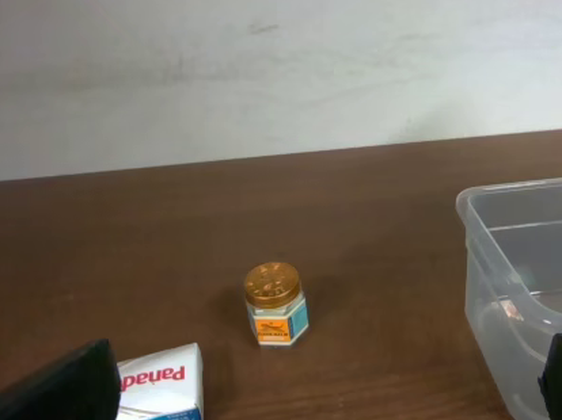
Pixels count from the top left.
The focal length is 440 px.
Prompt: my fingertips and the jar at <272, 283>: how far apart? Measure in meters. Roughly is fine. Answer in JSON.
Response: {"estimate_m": 0.21}

